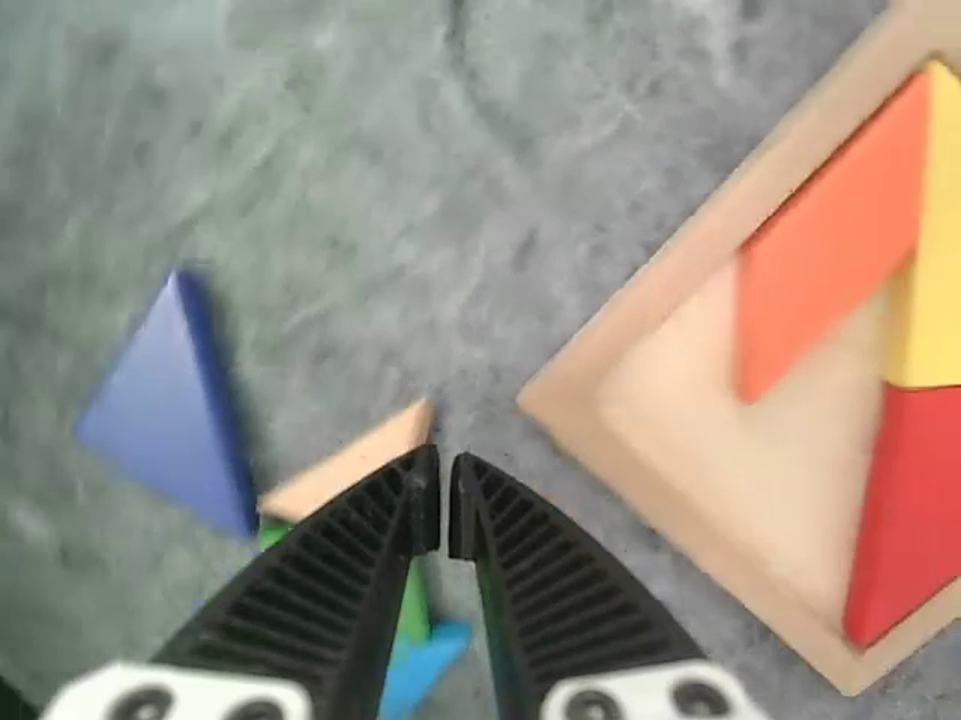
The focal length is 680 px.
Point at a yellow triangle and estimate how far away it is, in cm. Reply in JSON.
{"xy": [292, 501], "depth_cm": 15.9}
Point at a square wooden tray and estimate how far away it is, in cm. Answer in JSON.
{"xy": [753, 486], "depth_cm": 16.7}
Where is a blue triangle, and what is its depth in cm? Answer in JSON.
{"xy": [158, 419], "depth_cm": 15.2}
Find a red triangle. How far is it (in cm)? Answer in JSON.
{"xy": [909, 540], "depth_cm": 16.3}
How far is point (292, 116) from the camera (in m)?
0.144
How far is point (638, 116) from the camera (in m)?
0.146
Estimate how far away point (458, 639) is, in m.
0.170
